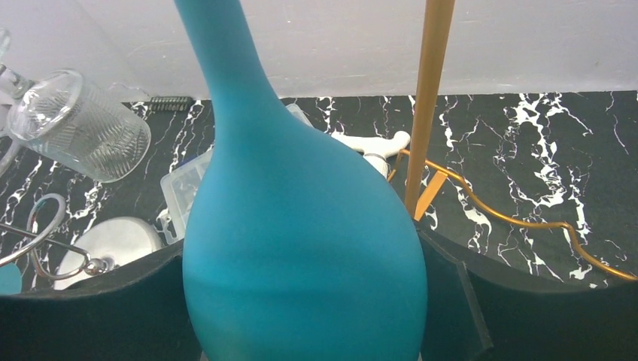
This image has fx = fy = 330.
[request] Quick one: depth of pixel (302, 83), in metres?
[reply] 0.467 m
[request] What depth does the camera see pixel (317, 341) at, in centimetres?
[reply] 8.1 cm
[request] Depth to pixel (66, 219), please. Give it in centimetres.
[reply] 46.8 cm
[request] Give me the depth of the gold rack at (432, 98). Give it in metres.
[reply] 0.156 m
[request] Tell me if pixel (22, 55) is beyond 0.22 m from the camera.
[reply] Yes
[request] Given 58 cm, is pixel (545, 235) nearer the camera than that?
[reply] Yes
